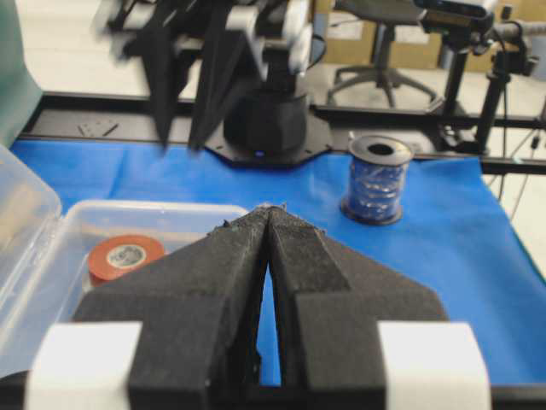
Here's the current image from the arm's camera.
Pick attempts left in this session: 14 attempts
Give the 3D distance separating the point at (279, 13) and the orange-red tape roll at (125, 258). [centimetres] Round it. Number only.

21

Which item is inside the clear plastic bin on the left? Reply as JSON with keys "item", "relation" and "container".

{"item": "red tape roll", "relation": "in", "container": "clear plastic bin"}

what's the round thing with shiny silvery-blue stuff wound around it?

It's a spool.

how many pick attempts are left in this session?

There are 14 pick attempts left in this session.

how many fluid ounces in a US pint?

16 fluid ounces

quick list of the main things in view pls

Robot arm, gripper fingers, clear bin, tape roll, spool, blue cloth, office chair

